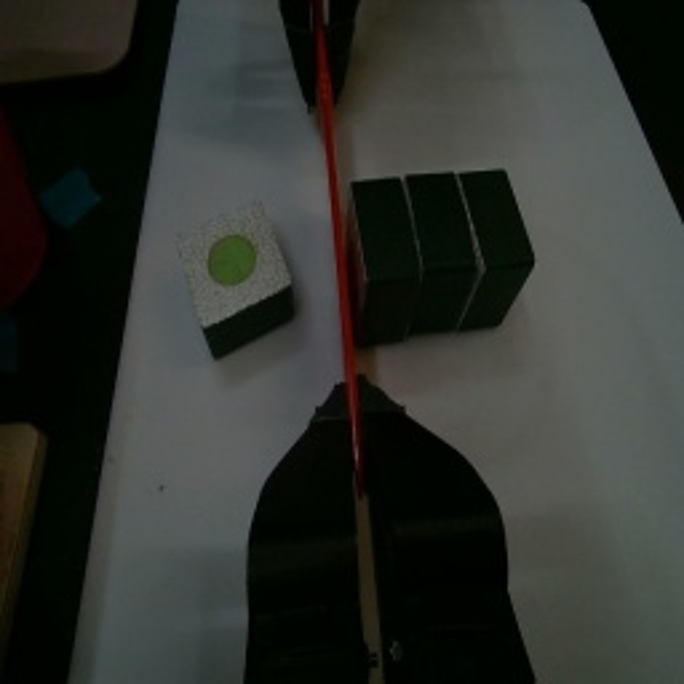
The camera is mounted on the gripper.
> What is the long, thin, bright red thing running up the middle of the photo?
It is a narrow red strip that looks like a thin blade or tool seen edge-on.
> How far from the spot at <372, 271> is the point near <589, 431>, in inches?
3.6 in.
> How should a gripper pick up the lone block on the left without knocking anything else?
Turn the jaws to line up with its angled sides, keep clear of the red strip, and close gently on two opposite faces.
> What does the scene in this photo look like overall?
A black gripper is over a white surface in dim light, with a thin red strip running up the middle. A single dark green block with a pale speckled face lies to the left of the strip, and a row of three dark green blocks lies to the right. Past the edges of the white surface, the background is mostly dark.
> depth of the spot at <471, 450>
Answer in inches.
5.8 in.
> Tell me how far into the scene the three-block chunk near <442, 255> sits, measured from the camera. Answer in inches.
5.3 in.
